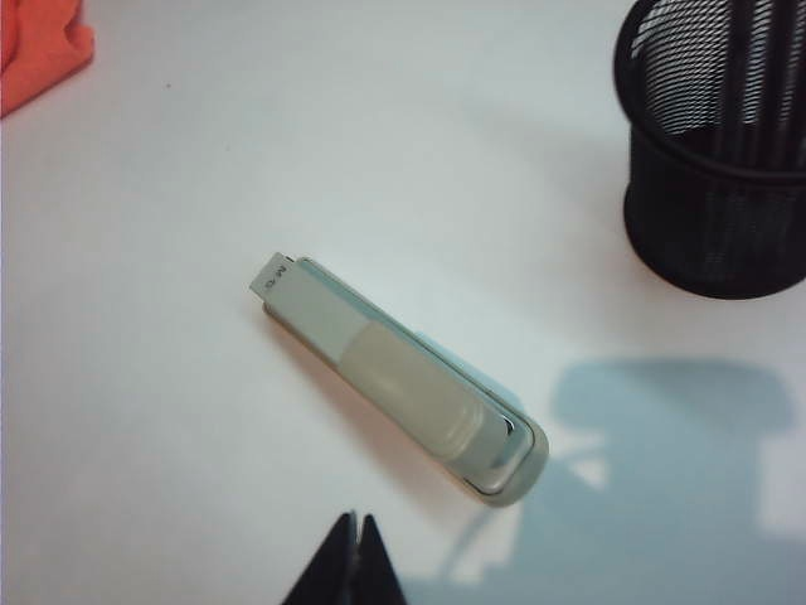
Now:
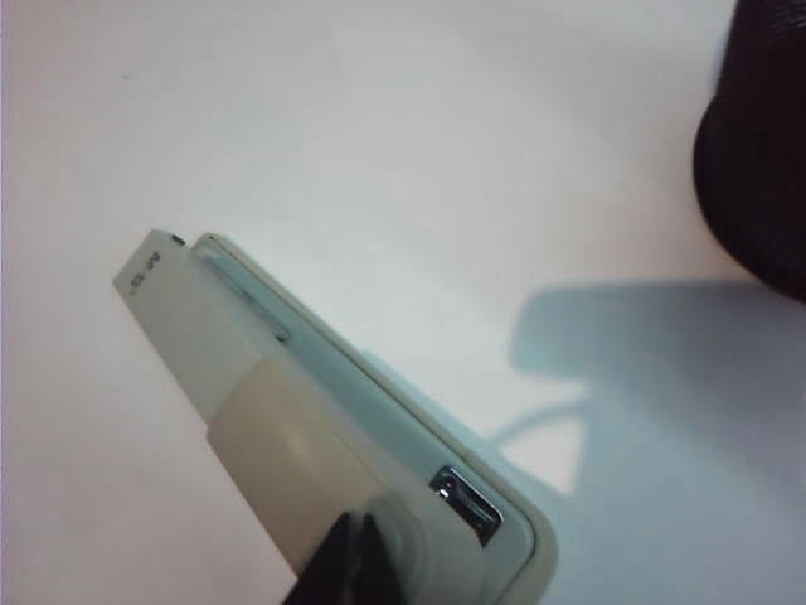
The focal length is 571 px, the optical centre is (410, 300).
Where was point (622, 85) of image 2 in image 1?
[581, 164]
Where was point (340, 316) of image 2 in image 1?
[400, 310]
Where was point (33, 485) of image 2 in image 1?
[168, 437]
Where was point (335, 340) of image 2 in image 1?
[397, 326]
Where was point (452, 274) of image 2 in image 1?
[476, 281]
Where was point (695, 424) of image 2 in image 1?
[628, 365]
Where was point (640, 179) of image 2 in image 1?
[593, 221]
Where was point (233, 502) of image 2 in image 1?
[328, 434]
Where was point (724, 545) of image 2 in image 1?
[646, 433]
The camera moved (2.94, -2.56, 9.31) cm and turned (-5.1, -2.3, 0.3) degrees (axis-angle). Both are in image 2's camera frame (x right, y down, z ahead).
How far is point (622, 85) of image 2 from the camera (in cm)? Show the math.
In image 1: (581, 164)
Lens distortion: small
With the camera's turn undone = (581, 164) rotated by (5.1, 2.3, -0.3) degrees = (610, 106)
Shift in y = 106 - 85 = 21 px
Pixels from centre = 106 - 300 = -194 px
Depth = (focal length * move down - pixels from centre * move ahead) / shift = (571 * (-2.56) - (-194) * 9.31) / 21 = (-1461.76 - (-1806.14)) / 21 = 344.38 / 21 = 16.4 cm
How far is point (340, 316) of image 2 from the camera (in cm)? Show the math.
In image 1: (400, 310)
Lens distortion: small
With the camera's turn undone = (400, 310) rotated by (5.1, 2.3, -0.3) degrees = (423, 259)
Shift in x = 423 - 340 = 83 px
Pixels from centre = 423 - 410 = 13 px
Depth = (focal length * move right - pixels from centre * move ahead) / shift = (571 * 2.94 - 13 * 9.31) / 83 = (1678.74 - 121.03) / 83 = 1557.71 / 83 = 18.8 cm
